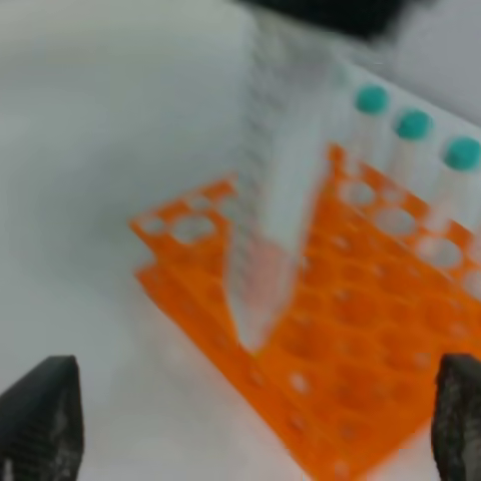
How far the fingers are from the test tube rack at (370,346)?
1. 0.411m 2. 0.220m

2. 0.220m

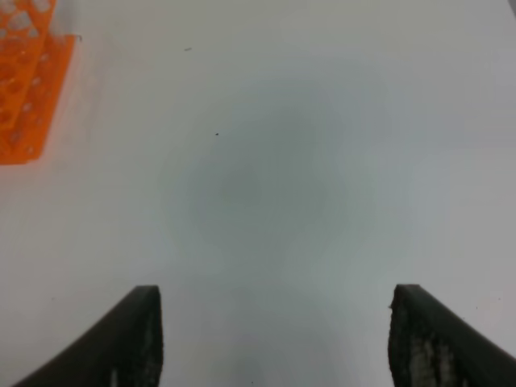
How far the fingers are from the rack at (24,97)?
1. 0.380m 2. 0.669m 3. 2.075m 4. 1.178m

1. 0.380m

